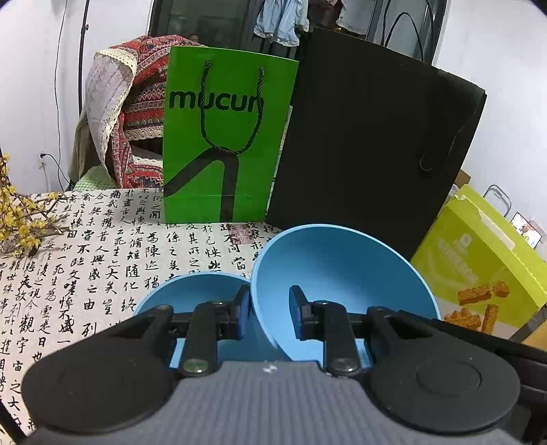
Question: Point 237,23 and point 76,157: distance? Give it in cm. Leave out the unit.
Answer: 135.7

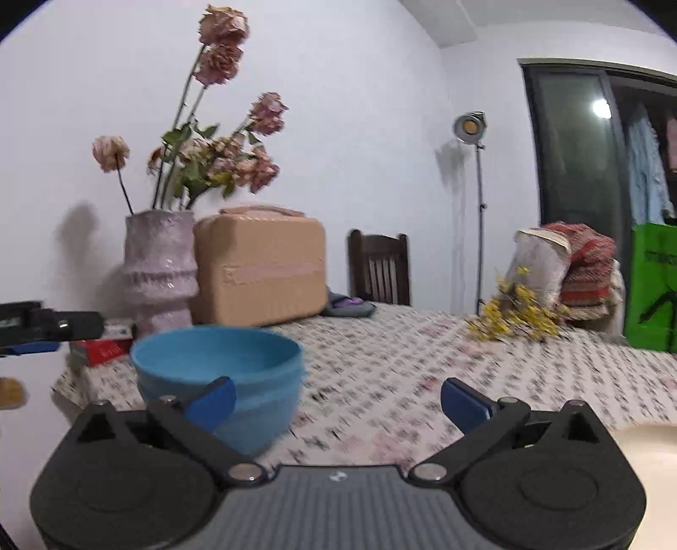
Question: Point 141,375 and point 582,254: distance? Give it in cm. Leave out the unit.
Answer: 132.8

